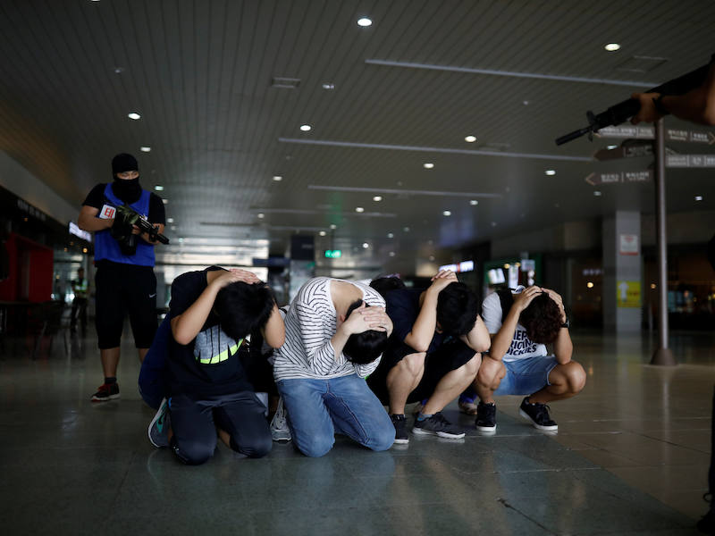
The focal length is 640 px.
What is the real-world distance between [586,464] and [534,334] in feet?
2.54

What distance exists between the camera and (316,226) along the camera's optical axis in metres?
21.7

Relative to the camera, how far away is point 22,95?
8.54 m

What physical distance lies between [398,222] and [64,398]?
55.9 feet

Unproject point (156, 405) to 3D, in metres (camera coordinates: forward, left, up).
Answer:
(2.89, 0.90, -0.62)

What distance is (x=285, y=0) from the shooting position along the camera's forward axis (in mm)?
5858

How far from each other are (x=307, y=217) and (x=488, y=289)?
9187 millimetres

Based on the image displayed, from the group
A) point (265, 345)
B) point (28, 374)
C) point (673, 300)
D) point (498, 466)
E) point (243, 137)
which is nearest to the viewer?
point (498, 466)

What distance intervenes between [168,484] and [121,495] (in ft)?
0.56

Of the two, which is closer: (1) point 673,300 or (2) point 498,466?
(2) point 498,466

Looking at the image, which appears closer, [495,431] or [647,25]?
[495,431]

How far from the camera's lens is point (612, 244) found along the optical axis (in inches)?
718

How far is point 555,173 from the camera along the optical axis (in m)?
13.1

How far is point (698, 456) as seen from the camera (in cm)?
260

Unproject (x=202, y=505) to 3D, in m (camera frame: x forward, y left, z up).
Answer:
(1.93, 0.47, -0.71)

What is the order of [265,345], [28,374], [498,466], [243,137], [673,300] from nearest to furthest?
1. [498,466]
2. [265,345]
3. [28,374]
4. [243,137]
5. [673,300]

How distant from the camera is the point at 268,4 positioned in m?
5.94

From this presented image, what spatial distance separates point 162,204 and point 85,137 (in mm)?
7156

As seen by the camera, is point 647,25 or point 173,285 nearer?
point 173,285

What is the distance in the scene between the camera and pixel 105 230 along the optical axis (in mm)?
3941

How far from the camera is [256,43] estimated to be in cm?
681

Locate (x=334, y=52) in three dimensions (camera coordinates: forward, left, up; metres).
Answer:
(7.03, 0.25, 2.37)

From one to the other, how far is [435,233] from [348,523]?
21.7 m
